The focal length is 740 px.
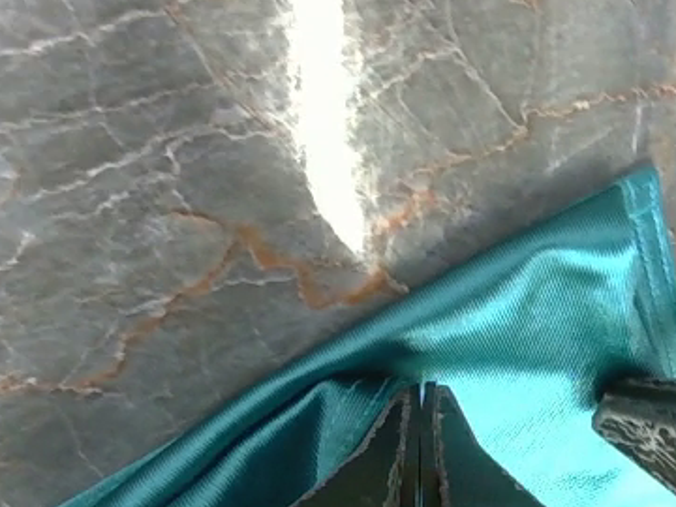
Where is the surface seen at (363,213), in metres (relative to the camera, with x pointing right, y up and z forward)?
(0.005, 0.007, 0.130)

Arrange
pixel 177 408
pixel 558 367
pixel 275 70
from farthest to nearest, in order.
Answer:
pixel 558 367 > pixel 177 408 > pixel 275 70

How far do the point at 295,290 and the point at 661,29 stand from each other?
81 mm

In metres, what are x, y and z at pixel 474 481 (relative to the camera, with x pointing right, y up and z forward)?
(0.018, -0.030, 0.093)

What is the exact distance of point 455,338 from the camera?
14.5 centimetres

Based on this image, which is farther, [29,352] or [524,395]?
[524,395]

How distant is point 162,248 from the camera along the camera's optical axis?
4.80 inches

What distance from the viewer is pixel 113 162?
0.114 meters

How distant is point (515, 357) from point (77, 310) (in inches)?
3.39

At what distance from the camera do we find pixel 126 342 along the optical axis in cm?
12.8

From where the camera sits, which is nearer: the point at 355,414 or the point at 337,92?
the point at 337,92

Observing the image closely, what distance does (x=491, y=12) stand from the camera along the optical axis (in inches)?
4.70

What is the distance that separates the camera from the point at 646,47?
5.15 inches

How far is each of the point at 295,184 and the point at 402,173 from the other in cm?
1.9

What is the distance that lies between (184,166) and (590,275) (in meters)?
0.081

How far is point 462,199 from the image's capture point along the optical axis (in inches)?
5.29

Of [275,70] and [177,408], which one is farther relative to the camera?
[177,408]

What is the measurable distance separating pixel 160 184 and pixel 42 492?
2.50 inches

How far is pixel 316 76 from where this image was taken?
0.381 ft

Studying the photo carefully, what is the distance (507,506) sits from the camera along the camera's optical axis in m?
0.084

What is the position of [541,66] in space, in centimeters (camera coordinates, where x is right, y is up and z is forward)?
(3.5, 3.2, 12.6)

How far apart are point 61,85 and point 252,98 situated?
0.026 m

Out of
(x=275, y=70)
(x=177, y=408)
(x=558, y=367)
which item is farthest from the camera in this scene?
(x=558, y=367)
